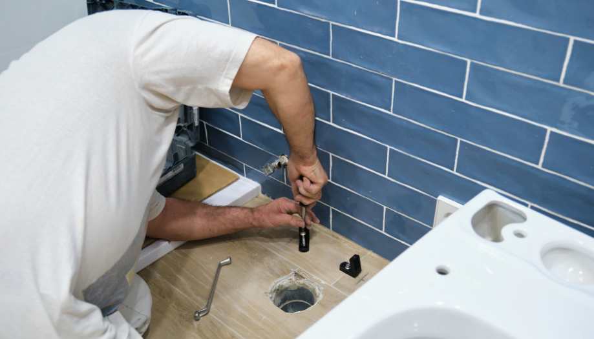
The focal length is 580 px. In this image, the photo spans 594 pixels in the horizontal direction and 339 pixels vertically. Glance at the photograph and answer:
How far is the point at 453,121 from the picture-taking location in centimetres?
107

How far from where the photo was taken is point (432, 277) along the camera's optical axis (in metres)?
0.84

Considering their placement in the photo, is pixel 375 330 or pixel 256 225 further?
pixel 256 225

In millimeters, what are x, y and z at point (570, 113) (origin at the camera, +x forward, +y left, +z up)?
(903, -425, 86)

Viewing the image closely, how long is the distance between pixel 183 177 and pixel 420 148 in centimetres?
72

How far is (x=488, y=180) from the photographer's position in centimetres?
107

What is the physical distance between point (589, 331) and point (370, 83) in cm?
61

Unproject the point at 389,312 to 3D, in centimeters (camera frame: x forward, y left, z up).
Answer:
(79, -13, -20)

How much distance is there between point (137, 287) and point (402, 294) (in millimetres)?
672

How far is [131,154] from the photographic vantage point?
985mm

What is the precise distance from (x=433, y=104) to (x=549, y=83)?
23 cm

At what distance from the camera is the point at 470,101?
102 cm

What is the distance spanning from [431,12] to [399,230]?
0.52m

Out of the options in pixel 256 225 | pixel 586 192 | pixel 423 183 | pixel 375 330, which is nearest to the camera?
pixel 375 330

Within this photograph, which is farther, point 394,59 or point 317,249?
point 317,249

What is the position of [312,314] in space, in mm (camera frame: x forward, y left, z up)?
(1251, -33, -312)

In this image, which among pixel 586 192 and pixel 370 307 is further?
pixel 586 192

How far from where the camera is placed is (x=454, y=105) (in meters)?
1.05

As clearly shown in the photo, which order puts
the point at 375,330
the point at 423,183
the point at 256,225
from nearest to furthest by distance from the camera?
the point at 375,330 → the point at 423,183 → the point at 256,225

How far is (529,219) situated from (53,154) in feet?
2.48

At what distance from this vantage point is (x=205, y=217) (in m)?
1.42

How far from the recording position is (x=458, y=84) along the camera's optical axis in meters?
1.02

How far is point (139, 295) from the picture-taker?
1251 millimetres
